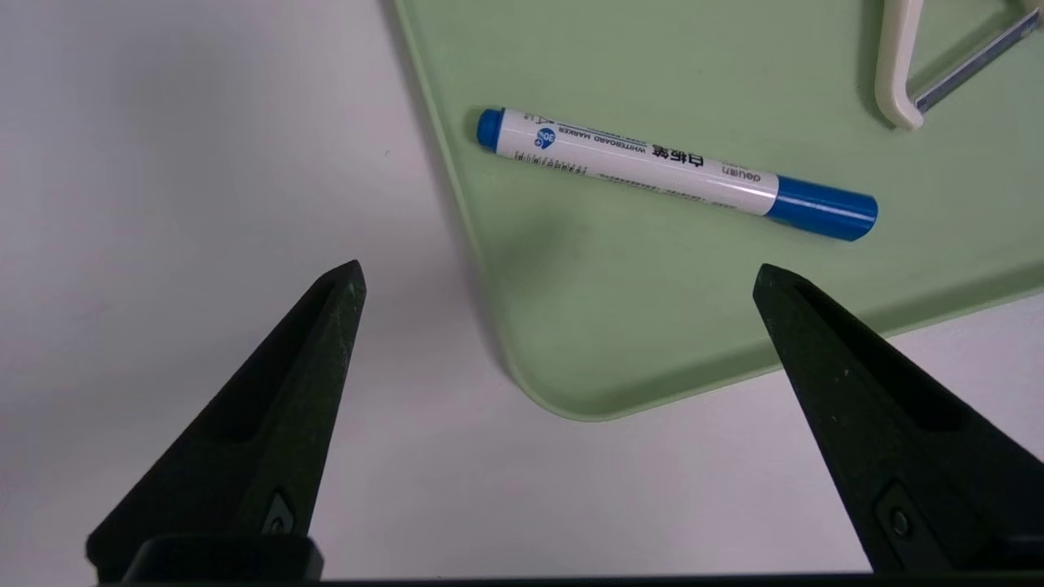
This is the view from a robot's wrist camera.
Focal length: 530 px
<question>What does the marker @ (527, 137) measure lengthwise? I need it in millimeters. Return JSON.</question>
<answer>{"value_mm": 145}</answer>
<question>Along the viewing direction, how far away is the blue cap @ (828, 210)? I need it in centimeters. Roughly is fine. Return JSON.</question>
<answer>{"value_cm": 19}</answer>
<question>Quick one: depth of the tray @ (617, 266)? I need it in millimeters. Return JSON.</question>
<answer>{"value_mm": 201}</answer>
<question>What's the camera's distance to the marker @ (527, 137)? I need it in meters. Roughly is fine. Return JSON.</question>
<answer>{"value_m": 0.18}</answer>
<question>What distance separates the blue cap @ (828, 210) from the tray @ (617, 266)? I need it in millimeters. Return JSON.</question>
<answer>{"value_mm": 76}</answer>
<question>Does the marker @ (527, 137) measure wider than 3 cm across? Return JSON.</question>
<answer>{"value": false}</answer>
